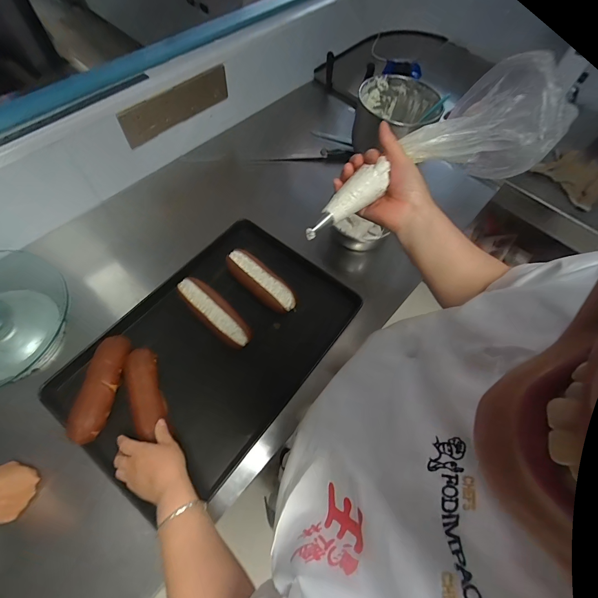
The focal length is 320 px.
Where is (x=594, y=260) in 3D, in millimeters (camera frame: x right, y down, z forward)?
(250, -33, 270)

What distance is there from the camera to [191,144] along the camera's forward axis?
1165mm

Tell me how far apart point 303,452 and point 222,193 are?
3.501ft

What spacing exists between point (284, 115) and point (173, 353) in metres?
0.81

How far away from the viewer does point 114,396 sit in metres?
0.62

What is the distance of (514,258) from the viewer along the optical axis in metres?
1.35

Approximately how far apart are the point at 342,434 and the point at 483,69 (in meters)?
1.61

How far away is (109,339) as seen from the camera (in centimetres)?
65.9

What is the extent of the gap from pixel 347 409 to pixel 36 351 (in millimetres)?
706

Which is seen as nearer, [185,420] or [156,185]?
[185,420]

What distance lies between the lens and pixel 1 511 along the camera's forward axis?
0.53 metres

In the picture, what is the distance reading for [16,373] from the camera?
25.88 inches

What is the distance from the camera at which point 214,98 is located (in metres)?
0.99

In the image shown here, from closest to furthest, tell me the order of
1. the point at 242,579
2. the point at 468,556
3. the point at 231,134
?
1. the point at 468,556
2. the point at 242,579
3. the point at 231,134

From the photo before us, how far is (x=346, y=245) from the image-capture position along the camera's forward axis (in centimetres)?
85.9

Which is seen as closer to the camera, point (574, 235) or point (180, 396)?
point (180, 396)

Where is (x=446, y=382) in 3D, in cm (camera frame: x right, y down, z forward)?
(11.2, 6.3, 24.2)

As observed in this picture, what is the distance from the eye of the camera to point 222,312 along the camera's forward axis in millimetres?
702

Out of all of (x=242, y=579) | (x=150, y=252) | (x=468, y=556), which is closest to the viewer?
(x=468, y=556)

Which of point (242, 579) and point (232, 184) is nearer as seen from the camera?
point (242, 579)

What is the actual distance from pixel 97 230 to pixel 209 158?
432 millimetres

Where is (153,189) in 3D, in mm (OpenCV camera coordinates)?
(-485, -366, 1065)

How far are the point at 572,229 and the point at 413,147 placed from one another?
105.8 centimetres
